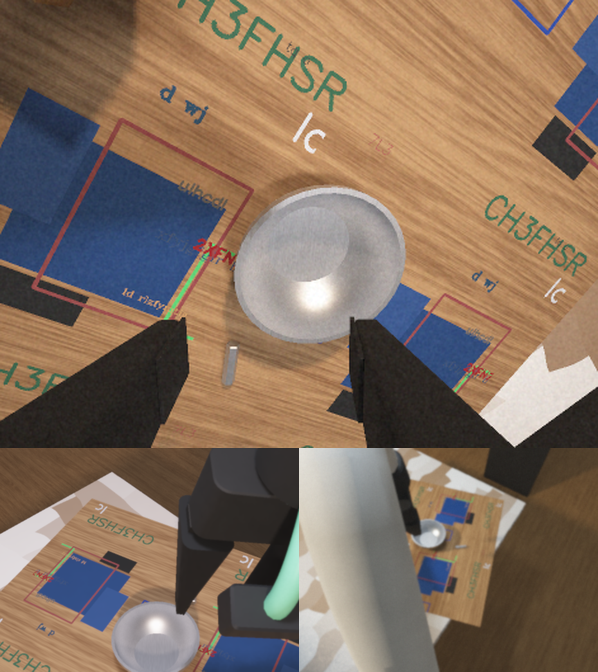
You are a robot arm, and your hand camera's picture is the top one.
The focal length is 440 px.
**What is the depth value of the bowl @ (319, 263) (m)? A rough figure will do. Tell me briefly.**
Approximately 0.27 m.

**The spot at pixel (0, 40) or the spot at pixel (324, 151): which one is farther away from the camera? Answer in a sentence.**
My answer is the spot at pixel (324, 151).

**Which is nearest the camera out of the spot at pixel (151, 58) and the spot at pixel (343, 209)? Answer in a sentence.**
That's the spot at pixel (151, 58).

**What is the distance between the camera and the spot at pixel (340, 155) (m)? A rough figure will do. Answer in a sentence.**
That's 0.25 m.

